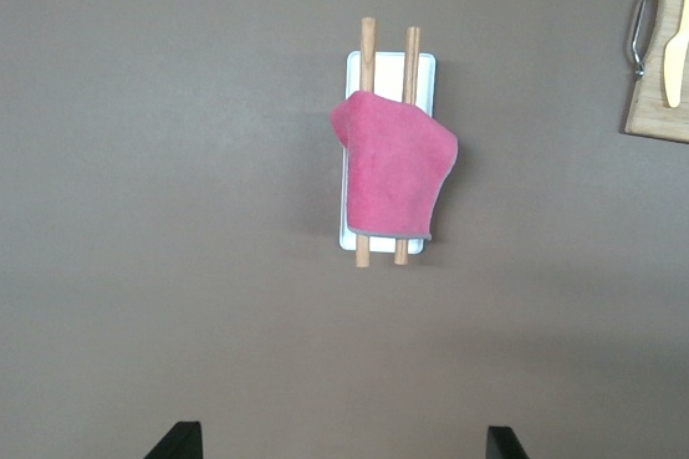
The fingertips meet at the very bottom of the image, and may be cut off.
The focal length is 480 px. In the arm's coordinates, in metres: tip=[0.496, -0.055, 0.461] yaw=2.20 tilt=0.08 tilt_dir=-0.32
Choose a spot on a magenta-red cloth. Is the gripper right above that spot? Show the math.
Magenta-red cloth: at (401, 151)
Going straight down, the gripper lands at: (393, 265)
Error right in the image ≈ 0.015 m
Error up in the image ≈ 0.133 m
Image right, in the arm's axes = (cos(yaw), sin(yaw)) = (cos(2.20), sin(2.20)) = (-0.589, 0.808)
Image up, in the arm's axes = (-sin(yaw), cos(yaw)) = (-0.808, -0.589)
Move = error right × image right + error up × image up = 0.015 × (-0.589, 0.808) + 0.133 × (-0.808, -0.589) = (-0.116, -0.066) m
New position = tip + move = (0.496, -0.055) + (-0.116, -0.066) = (0.380, -0.121) m
Length of the move = √((-0.116)² + (-0.066)²) = 0.133 m
Lined up (within 0.02 m)? 0.133 ≥ 0.02, so no
